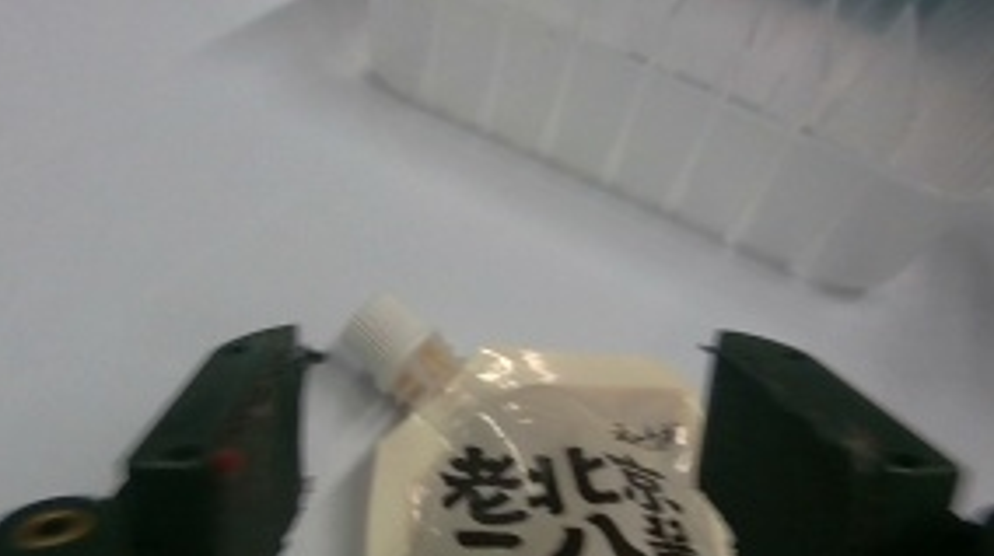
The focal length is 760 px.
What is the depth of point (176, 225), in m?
0.224
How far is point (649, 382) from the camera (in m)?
0.218
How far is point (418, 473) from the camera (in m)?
0.168
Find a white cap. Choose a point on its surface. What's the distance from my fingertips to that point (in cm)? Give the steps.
Where the fingertips would meet: at (498, 411), depth ≈ 11.4 cm
White cap: at (390, 340), depth ≈ 18.0 cm
Forward = object depth - fingertip depth = 18.0 - 11.4 = 6.6 cm
Right of the fingertips ≈ -2.0 cm
Down from the fingertips ≈ -1.2 cm
Straight-line distance = sqrt(forward^2 + right^2 + down^2) = sqrt(6.6^2 + (-2.0)^2 + (-1.2)^2) = 7.0 cm
